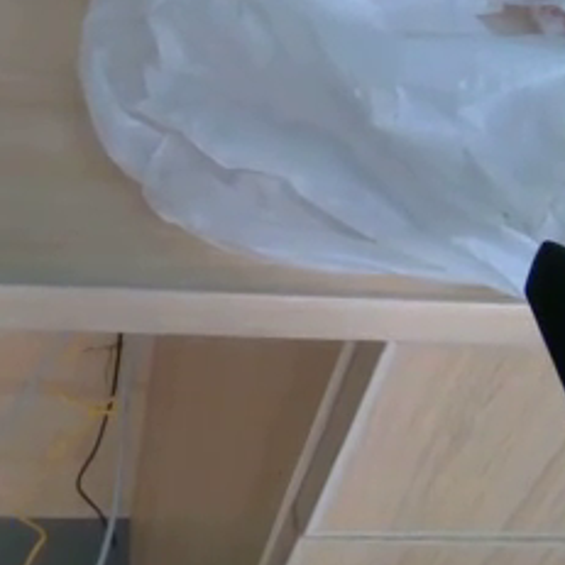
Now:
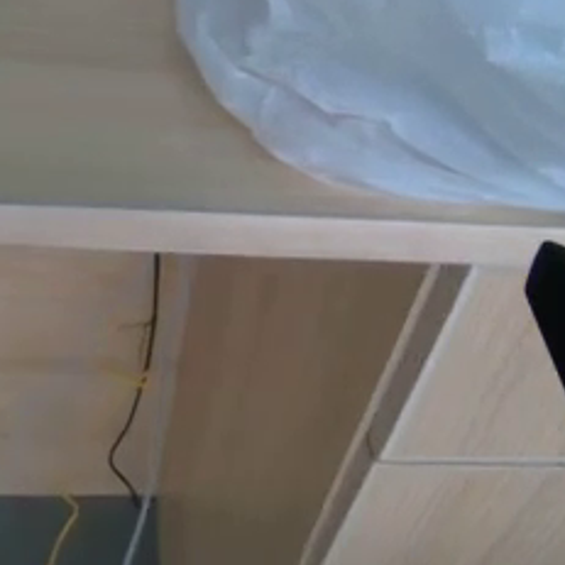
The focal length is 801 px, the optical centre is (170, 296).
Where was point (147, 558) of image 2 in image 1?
out of view
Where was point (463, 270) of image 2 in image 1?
[378, 347]
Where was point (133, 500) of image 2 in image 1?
[101, 524]
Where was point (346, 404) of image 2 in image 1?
[275, 467]
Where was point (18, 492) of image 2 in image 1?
out of view
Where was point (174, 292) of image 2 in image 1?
hidden
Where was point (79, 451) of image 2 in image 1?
[45, 474]
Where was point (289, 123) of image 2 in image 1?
[181, 180]
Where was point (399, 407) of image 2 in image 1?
[322, 480]
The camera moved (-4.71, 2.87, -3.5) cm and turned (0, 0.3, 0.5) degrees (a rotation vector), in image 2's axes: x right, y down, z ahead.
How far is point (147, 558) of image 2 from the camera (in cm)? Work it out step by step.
In image 1: out of view, so can't triangulate
Depth by eye: about 120.9 cm
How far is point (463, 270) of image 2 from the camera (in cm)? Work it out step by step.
In image 1: (378, 347)
Lens distortion: small
Corrected for the turn = (378, 347) rotated by (0, -0.3, -0.5) degrees = (374, 345)
Shift in x = 374 - 463 = -89 px
Pixels from centre = 374 - 170 = 204 px
Depth = (focal length * move right - pixels from centre * move ahead) / shift = (801 * (-4.71) - 204 * (-3.5)) / (-89) = (-3772.71 - (-714)) / (-89) = -3058.71 / (-89) = 34.4 cm
